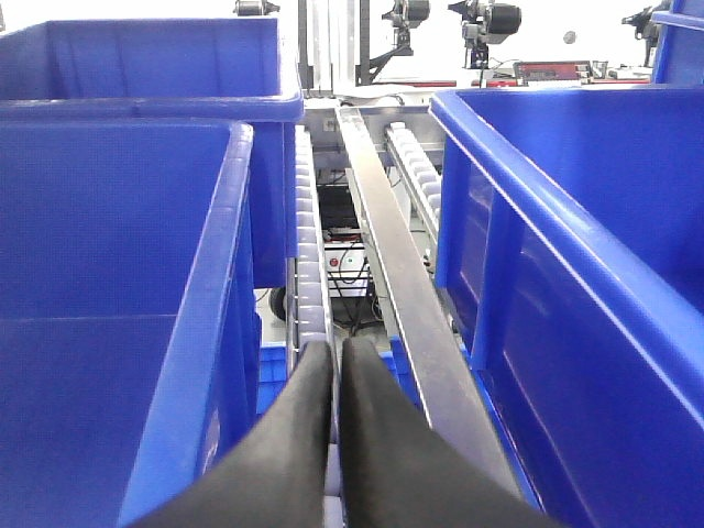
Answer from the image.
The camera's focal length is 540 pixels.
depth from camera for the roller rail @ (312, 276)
Around 518 millimeters.
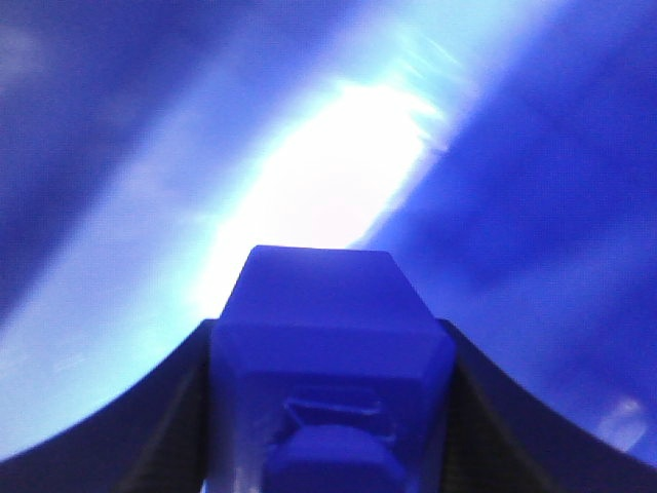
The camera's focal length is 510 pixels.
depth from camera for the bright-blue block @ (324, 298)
Around 105 millimeters.
